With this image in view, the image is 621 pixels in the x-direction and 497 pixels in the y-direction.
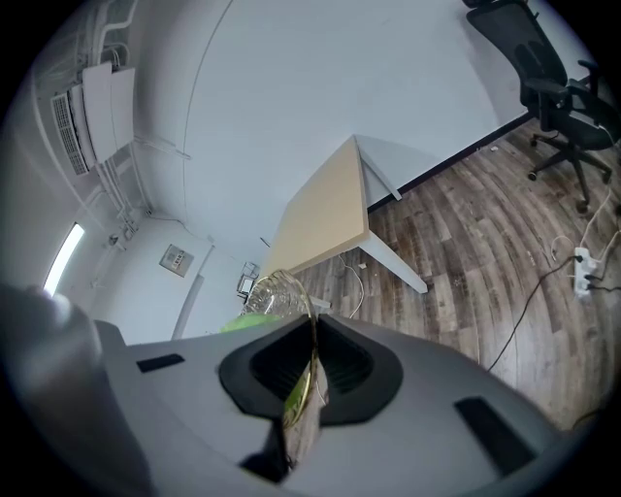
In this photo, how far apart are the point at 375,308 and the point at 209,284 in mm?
2828

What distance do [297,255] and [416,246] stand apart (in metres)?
0.86

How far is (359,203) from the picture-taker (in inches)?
18.28

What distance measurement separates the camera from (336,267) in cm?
154.9

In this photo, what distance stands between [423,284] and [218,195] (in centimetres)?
223.8

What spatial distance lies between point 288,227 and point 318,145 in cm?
70.7

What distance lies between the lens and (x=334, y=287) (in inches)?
56.50

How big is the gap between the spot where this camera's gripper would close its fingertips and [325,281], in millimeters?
1519

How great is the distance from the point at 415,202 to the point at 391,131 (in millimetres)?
599

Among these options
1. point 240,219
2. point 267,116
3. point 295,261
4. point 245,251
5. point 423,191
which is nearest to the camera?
point 295,261

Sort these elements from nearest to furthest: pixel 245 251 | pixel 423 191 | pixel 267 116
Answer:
pixel 267 116 → pixel 423 191 → pixel 245 251

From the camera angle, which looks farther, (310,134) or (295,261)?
(310,134)

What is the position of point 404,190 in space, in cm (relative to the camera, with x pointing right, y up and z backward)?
(84.1, 51.5, -118.2)

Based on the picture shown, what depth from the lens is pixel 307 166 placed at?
1202 mm

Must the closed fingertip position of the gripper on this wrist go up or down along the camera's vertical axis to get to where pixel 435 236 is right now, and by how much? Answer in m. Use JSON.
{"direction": "up", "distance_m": 0.122}

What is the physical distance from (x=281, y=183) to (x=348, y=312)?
135.4 centimetres

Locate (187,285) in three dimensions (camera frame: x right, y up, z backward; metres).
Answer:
(-2.267, -0.715, -2.129)

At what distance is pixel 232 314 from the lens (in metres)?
2.48

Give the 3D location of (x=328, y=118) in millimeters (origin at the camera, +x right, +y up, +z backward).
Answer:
(110, 912, -850)

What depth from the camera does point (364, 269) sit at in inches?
48.56

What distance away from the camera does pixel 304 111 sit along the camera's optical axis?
2.708 ft

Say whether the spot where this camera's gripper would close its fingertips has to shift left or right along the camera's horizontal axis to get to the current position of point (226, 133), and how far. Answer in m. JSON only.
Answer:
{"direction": "left", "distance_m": 0.764}

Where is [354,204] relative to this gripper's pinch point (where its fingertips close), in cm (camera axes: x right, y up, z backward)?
(15.0, 19.9, -37.9)

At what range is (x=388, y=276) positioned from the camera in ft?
3.34

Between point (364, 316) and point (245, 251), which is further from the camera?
point (245, 251)

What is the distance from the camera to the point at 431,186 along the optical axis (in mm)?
980

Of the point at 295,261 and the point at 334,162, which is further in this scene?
the point at 334,162
